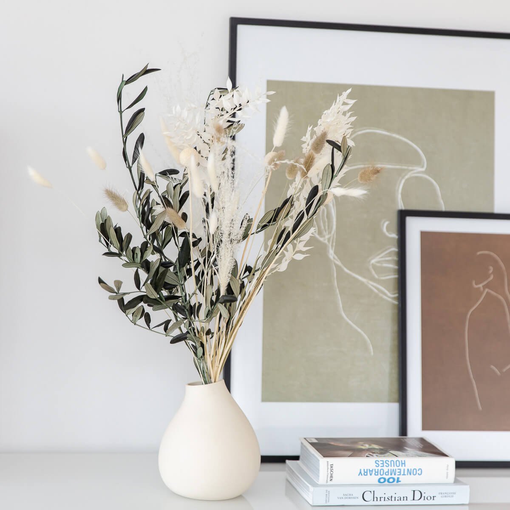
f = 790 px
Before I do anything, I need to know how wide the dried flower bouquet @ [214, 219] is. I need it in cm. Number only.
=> 44.6
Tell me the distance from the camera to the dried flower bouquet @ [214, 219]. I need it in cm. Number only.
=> 105.5
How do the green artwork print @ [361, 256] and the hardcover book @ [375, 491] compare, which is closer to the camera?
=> hardcover book
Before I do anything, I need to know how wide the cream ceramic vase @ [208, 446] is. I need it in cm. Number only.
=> 13.7
